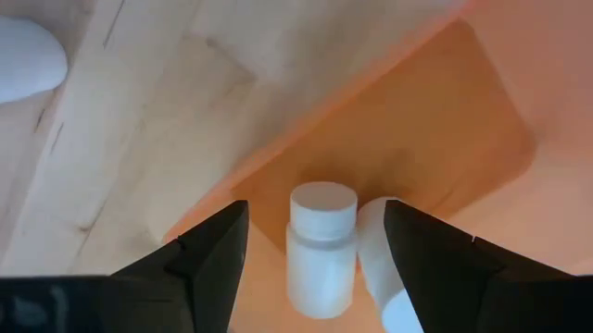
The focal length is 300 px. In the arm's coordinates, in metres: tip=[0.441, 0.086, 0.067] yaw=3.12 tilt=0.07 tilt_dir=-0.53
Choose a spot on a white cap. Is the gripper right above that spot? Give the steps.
White cap: pixel (324, 200)
Going straight down, the gripper lands at: (318, 156)
Gap right in the picture ≈ 0.003 m
Gap up in the picture ≈ -0.014 m
Picture right, in the arm's axes = (cos(yaw), sin(yaw)) = (cos(3.12), sin(3.12)) = (-1.000, 0.022)
Picture up, in the arm's axes = (-sin(yaw), cos(yaw)) = (-0.022, -1.000)
Move = gap right × picture right + gap up × picture up = 0.003 × (-1.000, 0.022) + (-0.014) × (-0.022, -1.000) = (-0.003, 0.014) m
Target = tip + move = (0.441, 0.086) + (-0.003, 0.014) = (0.438, 0.100) m
Length of the move = √((-0.003)² + 0.014²) = 0.014 m
Lined up (within 0.02 m)? 0.014 < 0.02, so yes
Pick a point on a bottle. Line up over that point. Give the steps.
Bottle: pixel (320, 229)
Going straight down, the gripper lands at: (318, 156)
Gap right in the picture ≈ 0.001 m
Gap up in the picture ≈ -0.025 m
Picture right, in the arm's axes = (cos(yaw), sin(yaw)) = (cos(3.12), sin(3.12)) = (-1.000, 0.022)
Picture up, in the arm's axes = (-sin(yaw), cos(yaw)) = (-0.022, -1.000)
Move = gap right × picture right + gap up × picture up = 0.001 × (-1.000, 0.022) + (-0.025) × (-0.022, -1.000) = (0.000, 0.025) m
Target = tip + move = (0.441, 0.086) + (0.000, 0.025) = (0.441, 0.111) m
Length of the move = √(0.000² + 0.025²) = 0.025 m
Lined up to begin with (within 0.02 m)? 0.025 ≥ 0.02, so no
